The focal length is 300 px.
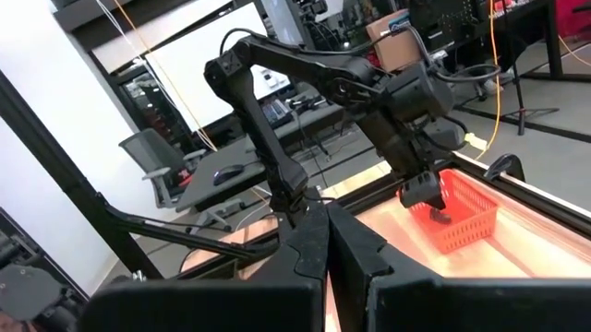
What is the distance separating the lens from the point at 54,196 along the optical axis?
241.9 centimetres

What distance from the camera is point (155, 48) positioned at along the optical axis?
2929 millimetres

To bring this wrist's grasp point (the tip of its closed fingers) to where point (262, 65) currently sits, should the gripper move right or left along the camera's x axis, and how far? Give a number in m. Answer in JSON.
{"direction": "left", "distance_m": 0.074}

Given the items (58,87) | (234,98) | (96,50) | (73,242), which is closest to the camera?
(234,98)

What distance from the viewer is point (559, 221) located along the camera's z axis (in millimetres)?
434

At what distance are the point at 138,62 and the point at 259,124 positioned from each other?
3.305 meters

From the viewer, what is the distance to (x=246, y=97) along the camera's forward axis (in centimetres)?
55.9

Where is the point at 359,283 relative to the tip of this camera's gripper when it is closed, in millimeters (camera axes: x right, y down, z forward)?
(2, 7, -43)

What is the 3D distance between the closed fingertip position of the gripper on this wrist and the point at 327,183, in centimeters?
270.0

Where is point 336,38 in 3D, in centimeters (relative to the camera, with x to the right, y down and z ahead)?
(41.0, -147.8, 345.1)

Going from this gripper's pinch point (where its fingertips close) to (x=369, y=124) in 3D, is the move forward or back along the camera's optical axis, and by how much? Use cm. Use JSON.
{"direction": "forward", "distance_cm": 32.5}

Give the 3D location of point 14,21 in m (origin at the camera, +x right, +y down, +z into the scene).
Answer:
(-2.431, -1.222, 2.518)

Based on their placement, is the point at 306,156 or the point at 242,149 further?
the point at 306,156

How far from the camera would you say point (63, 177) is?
0.563 metres

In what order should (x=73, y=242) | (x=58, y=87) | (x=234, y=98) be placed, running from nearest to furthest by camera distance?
(x=234, y=98) < (x=73, y=242) < (x=58, y=87)

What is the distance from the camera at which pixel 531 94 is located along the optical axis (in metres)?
2.611

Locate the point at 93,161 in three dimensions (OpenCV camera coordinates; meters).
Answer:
(-1.979, -0.039, 2.828)

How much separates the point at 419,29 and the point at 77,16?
3256mm

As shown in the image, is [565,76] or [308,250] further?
[565,76]

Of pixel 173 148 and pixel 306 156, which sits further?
pixel 306 156

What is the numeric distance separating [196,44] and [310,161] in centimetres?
168.8

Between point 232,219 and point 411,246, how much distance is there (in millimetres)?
2619

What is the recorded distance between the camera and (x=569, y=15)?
3.000 meters

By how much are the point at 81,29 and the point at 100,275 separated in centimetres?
248.3

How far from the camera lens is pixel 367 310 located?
62mm

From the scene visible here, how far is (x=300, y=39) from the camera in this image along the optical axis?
3.614 ft

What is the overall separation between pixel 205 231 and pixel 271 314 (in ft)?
10.090
